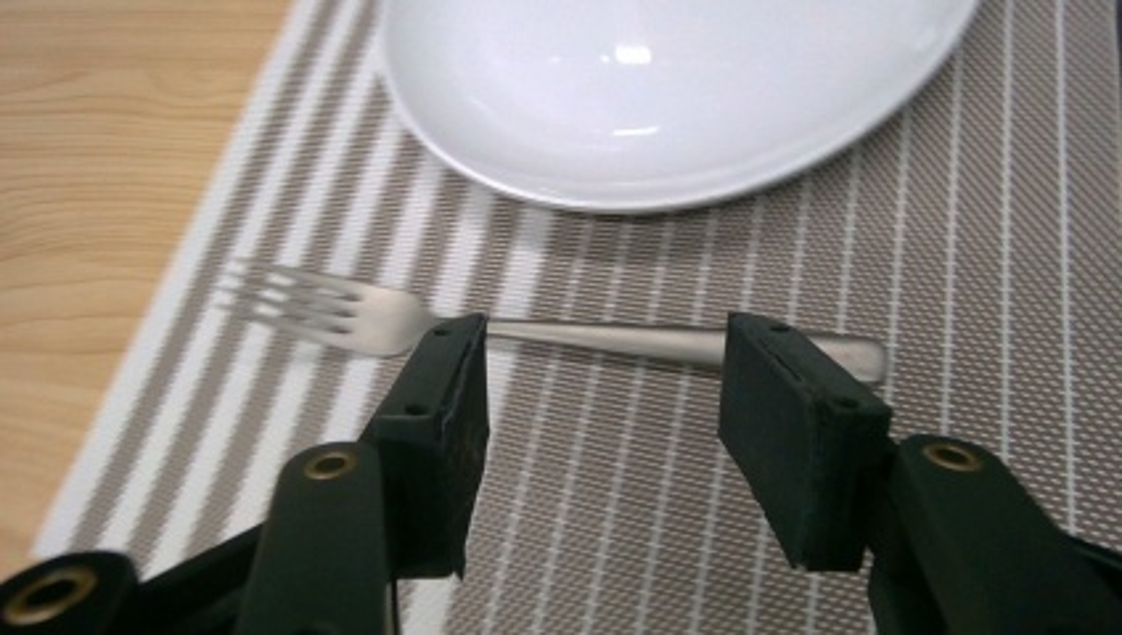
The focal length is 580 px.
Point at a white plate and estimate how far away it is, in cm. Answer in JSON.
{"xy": [662, 91], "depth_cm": 19.4}
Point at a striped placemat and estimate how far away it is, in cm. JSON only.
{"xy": [1006, 345], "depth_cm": 14.5}
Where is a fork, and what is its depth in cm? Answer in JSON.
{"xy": [530, 326], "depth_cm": 17.6}
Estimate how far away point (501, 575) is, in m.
0.15
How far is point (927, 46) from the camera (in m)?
0.16
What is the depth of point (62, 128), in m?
0.27
